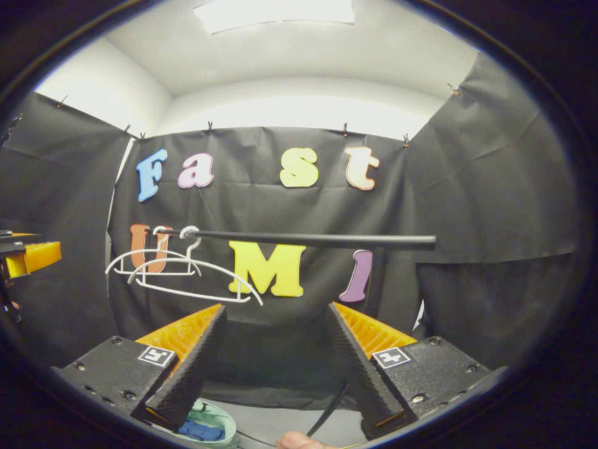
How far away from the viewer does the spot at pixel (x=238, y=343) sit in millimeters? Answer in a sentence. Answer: The estimated depth of the spot at pixel (x=238, y=343) from the camera is 816 mm.
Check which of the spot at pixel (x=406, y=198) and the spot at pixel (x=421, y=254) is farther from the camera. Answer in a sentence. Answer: Out of the spot at pixel (x=406, y=198) and the spot at pixel (x=421, y=254), the one further from the camera is the spot at pixel (x=406, y=198).
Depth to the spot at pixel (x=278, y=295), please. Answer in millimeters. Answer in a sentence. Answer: In this image, the depth of the spot at pixel (x=278, y=295) is roughly 867 mm.
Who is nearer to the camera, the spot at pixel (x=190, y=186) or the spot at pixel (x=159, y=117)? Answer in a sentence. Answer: Of the spot at pixel (x=190, y=186) and the spot at pixel (x=159, y=117), the lower depth value goes to the spot at pixel (x=190, y=186).
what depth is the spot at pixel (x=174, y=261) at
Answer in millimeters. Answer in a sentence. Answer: From the lens, the spot at pixel (x=174, y=261) is about 845 mm away.
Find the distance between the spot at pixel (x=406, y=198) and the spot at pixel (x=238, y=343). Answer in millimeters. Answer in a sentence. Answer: distance from the spot at pixel (x=406, y=198) to the spot at pixel (x=238, y=343) is roughly 1247 mm
